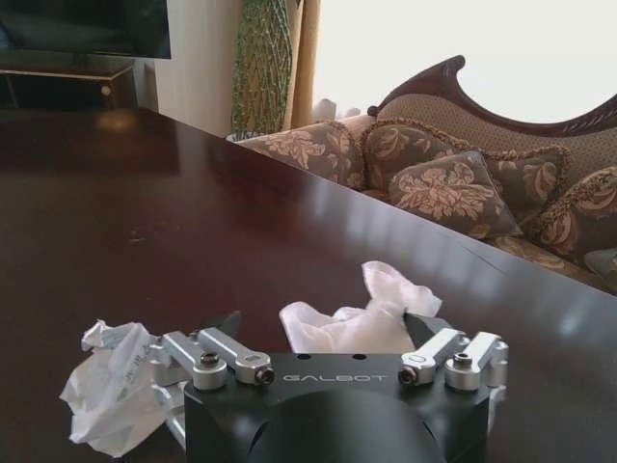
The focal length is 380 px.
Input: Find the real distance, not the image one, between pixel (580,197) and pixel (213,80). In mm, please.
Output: 2269
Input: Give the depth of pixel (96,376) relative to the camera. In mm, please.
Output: 176
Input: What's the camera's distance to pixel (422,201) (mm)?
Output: 1160
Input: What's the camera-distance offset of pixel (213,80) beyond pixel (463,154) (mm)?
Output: 1314
